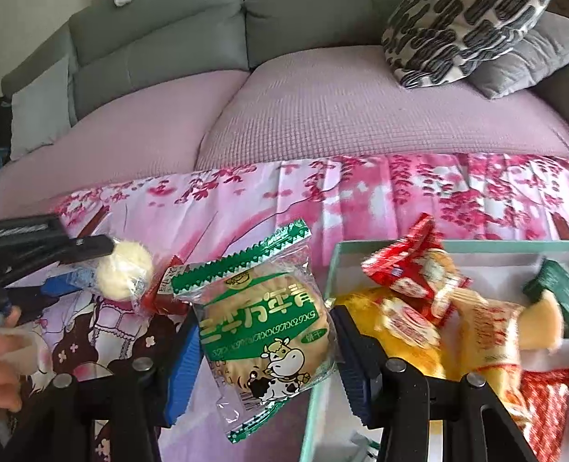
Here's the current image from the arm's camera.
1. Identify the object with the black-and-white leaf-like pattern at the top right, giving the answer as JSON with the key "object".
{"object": "cushion"}
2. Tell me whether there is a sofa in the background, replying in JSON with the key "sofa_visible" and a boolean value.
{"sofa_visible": true}
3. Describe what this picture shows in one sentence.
A black gripper holds a clear and green packet with a round snack inside over a table with a pink patterned cloth, next to a bin of colourful wrapped items, with a sofa behind.
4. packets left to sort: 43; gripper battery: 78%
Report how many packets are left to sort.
43 packets
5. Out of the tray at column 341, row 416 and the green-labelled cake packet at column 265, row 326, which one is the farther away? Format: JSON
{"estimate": "tray"}
